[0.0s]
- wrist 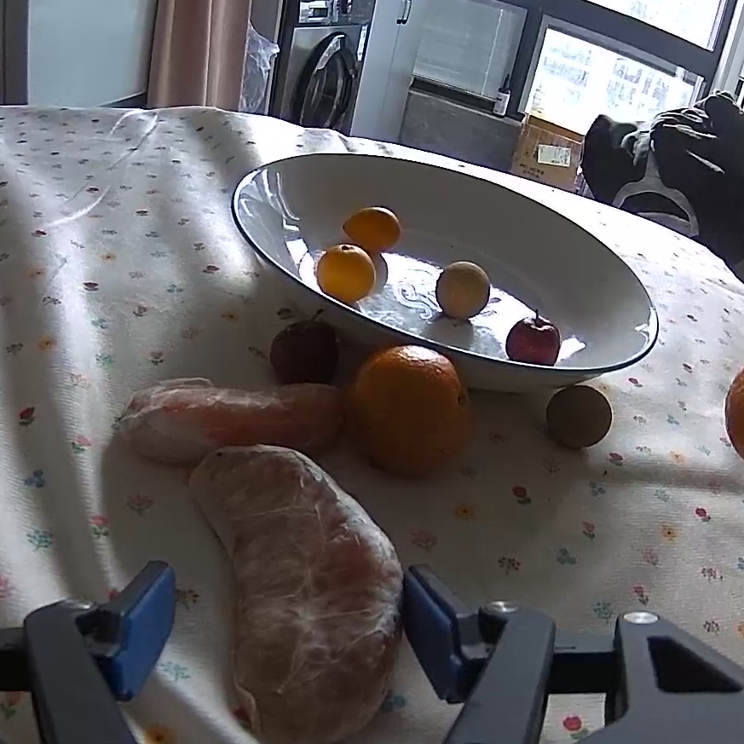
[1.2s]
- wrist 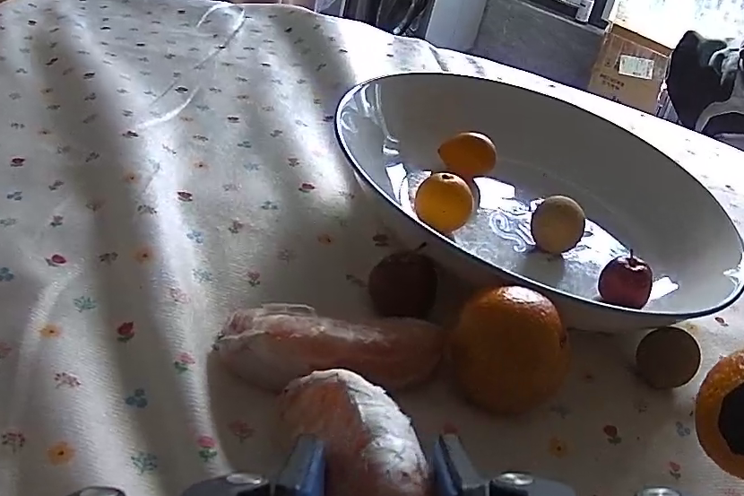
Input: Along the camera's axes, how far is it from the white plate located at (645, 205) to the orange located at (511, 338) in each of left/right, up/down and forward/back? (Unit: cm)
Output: left: 10.3; down: 6.1; back: 13.6
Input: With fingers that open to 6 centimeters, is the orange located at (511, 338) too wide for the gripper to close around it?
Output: No.
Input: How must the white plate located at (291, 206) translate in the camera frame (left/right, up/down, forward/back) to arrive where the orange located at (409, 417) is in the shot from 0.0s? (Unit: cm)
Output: right: 3.6; down: 10.7; back: 11.6
